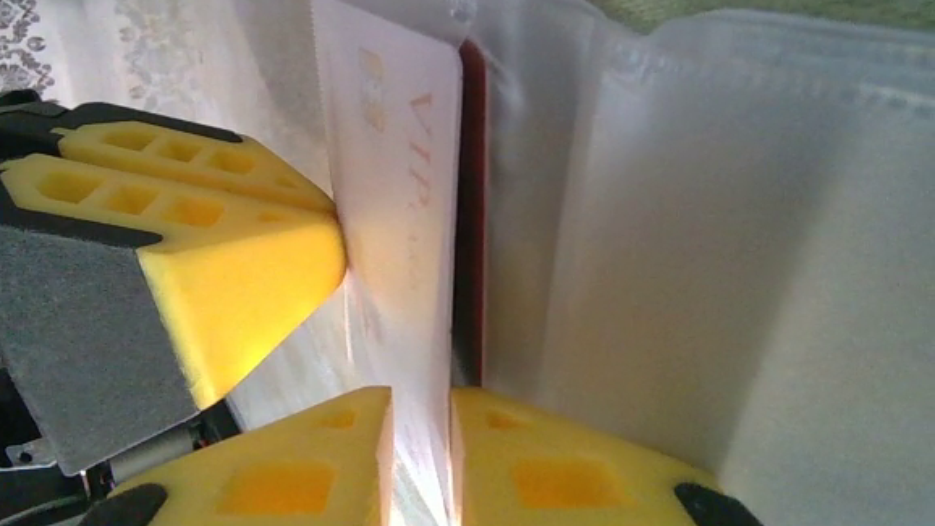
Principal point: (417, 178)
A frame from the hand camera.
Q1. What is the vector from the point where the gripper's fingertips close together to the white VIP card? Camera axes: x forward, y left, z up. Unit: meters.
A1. (0.002, 0.005, 0.050)

